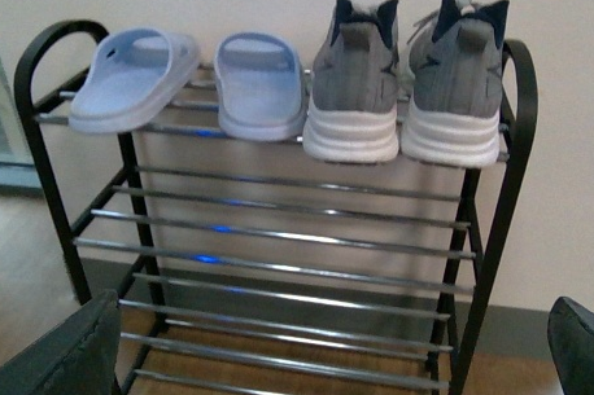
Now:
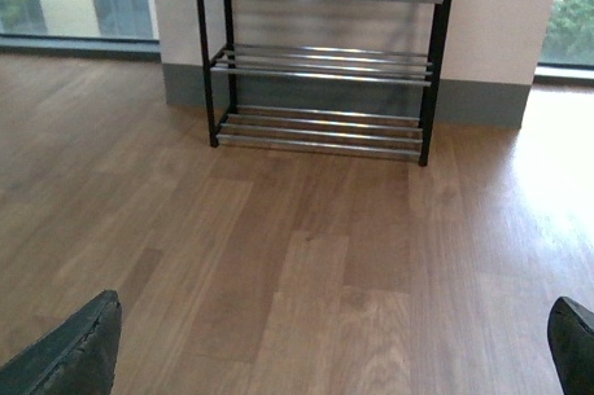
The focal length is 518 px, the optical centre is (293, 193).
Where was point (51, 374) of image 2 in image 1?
on the gripper
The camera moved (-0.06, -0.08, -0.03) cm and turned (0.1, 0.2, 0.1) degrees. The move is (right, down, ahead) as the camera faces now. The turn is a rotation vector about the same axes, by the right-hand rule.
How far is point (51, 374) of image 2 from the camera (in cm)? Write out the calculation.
In image 1: it moves with the camera, so can't triangulate
Depth by eye ≈ 7.4 cm
